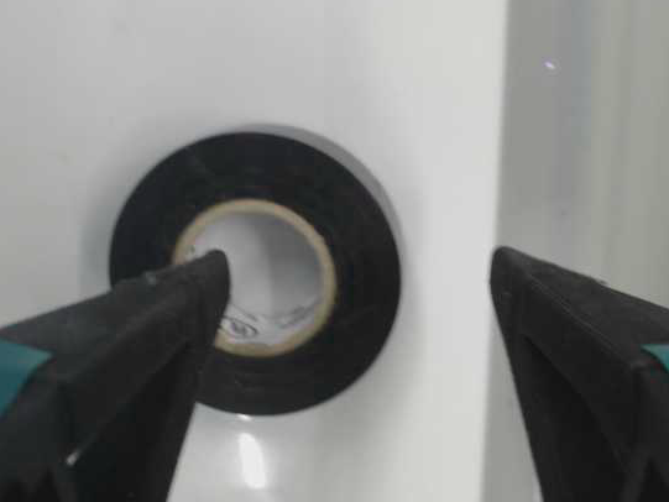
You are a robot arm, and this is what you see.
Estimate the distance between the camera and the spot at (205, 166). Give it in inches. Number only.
6.6

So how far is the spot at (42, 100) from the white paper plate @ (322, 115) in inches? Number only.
No white paper plate in view

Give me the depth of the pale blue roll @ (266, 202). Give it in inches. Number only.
Not in view

